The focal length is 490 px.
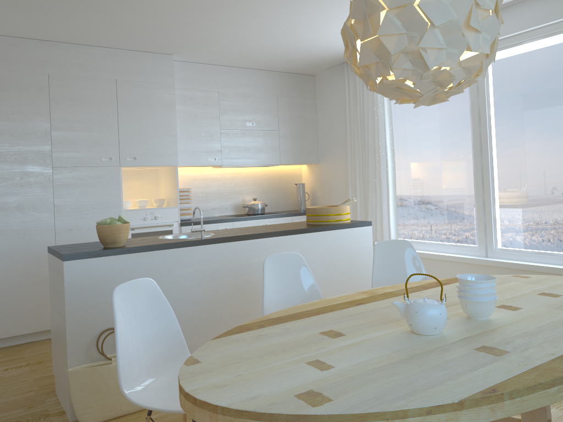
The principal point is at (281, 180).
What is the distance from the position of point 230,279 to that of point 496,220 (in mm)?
2501

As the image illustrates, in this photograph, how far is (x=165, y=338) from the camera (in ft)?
7.17

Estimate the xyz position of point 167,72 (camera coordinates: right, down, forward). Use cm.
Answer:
(-118, -112, 503)

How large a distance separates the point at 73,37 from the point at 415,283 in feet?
11.9

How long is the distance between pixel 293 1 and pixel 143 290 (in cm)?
257

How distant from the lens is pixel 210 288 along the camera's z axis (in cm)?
326

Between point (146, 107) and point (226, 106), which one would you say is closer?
point (146, 107)

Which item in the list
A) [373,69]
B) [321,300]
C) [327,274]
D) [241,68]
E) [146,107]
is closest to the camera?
[373,69]

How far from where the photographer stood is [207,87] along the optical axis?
5498mm

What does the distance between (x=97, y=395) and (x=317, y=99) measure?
4500 mm

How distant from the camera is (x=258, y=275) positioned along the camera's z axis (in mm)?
3469

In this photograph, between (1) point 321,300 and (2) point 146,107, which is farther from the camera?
(2) point 146,107

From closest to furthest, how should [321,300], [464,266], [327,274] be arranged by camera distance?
1. [321,300]
2. [327,274]
3. [464,266]

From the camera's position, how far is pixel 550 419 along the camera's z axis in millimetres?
2229

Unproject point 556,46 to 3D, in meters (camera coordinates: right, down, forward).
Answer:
(2.19, -1.07, 3.88)

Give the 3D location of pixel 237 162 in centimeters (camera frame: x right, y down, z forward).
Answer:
(-51, -20, 568)

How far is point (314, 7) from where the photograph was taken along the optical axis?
12.8 ft

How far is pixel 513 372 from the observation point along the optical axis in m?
1.36

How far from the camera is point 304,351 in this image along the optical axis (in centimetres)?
161

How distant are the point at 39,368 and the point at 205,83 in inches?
128

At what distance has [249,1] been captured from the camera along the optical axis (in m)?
3.72

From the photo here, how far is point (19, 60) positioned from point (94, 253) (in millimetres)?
2387

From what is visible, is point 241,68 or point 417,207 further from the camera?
point 241,68
